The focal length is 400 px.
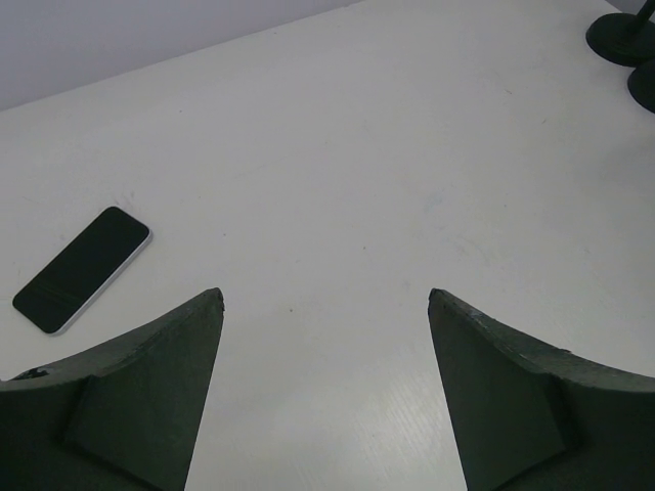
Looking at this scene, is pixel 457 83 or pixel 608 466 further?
pixel 457 83

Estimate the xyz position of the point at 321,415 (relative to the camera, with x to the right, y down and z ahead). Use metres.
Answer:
(-0.007, 0.152, 0.371)

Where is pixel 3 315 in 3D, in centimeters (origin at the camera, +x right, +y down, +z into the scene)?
(-34.0, 6.6, 41.3)

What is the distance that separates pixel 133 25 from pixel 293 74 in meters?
0.226

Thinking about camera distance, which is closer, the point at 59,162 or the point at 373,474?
the point at 373,474

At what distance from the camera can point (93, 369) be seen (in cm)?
7.6

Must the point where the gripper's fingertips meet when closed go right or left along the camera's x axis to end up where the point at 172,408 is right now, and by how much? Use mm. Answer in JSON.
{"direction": "left", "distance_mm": 39}

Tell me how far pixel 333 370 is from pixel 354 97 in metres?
0.373

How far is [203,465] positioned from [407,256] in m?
0.287

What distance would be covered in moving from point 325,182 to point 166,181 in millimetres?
197

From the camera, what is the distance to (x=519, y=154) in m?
0.512

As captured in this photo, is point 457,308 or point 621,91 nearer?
point 457,308

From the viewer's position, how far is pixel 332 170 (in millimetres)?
501

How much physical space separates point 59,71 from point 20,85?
0.053 meters

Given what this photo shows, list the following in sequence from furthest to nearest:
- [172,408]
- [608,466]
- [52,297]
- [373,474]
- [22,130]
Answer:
[22,130] > [52,297] > [373,474] > [172,408] > [608,466]

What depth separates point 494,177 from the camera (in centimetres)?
49.6

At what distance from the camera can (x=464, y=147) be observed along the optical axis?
518 millimetres

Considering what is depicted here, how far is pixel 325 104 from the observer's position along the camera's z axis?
553mm

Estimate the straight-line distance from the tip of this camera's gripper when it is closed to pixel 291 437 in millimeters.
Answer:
263

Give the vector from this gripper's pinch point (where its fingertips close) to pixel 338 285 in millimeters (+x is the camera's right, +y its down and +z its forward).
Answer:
(11, 19, 280)

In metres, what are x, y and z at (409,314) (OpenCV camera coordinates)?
(0.083, 0.065, 0.415)

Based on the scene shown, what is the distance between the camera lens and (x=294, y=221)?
466 mm

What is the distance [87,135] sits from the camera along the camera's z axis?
528 mm

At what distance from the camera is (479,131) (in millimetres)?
531

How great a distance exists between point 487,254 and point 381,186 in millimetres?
146

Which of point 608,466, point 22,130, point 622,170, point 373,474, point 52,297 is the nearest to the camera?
point 608,466

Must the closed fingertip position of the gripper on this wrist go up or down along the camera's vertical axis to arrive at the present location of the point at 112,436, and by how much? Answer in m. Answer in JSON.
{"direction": "down", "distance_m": 0.018}
